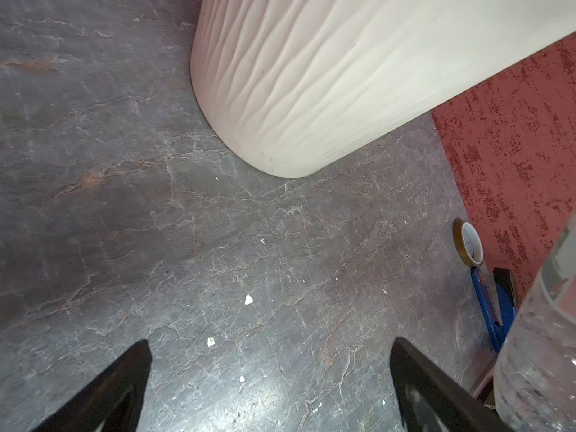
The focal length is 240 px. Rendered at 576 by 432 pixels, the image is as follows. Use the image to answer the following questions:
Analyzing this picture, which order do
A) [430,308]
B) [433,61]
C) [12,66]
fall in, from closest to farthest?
[433,61] → [12,66] → [430,308]

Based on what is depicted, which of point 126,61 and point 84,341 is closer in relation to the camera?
point 84,341

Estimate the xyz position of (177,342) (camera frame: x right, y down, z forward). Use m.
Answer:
(-0.092, 0.098, 0.195)

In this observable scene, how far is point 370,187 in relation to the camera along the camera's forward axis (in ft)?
1.349

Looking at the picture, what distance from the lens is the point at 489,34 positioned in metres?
0.134

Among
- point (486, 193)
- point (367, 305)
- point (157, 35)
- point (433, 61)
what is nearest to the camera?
point (433, 61)

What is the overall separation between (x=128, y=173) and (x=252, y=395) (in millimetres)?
216

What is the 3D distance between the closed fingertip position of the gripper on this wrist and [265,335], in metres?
0.159

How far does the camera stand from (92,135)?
19.5 cm

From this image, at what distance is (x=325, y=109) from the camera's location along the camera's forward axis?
19.0 cm

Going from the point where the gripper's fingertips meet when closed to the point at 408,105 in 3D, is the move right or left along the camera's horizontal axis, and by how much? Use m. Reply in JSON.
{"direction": "right", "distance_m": 0.096}

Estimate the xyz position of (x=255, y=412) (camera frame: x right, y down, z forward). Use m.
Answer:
(-0.030, 0.165, 0.217)

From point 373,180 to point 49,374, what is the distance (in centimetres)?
43.2

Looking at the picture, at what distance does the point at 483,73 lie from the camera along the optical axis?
0.166 metres

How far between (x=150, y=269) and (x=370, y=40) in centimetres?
21.9

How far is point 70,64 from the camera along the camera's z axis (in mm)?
199

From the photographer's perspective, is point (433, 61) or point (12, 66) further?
point (12, 66)

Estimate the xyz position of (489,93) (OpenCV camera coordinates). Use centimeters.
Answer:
(47.1, -27.2, 60.8)

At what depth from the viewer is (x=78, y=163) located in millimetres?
185

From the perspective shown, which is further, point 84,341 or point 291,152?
point 291,152

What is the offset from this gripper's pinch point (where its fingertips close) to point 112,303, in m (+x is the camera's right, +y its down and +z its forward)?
(-0.126, 0.012, 0.082)

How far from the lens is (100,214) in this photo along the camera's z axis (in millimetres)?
185

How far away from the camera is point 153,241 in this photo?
20.3cm

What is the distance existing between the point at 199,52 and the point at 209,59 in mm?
28

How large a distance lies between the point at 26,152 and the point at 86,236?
0.239 feet

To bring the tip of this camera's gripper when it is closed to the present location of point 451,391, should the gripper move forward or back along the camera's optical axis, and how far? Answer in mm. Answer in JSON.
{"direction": "back", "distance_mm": 23}

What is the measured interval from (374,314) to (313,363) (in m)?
0.118
